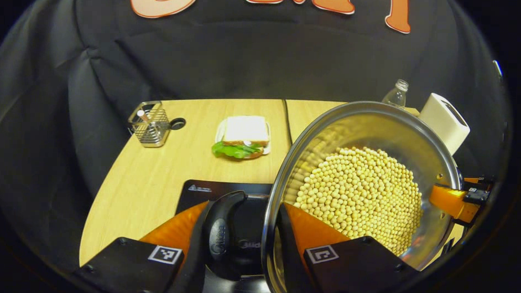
**Set the gripper width for the sandwich at pixel (244, 142): how wide is it?
[A] 7.3 cm
[B] 10.9 cm
[C] 4.8 cm**
[B] 10.9 cm

**Depth reading at the sandwich at pixel (244, 142)?
[A] 20.7 cm
[B] 37.9 cm
[C] 11.3 cm**
[B] 37.9 cm

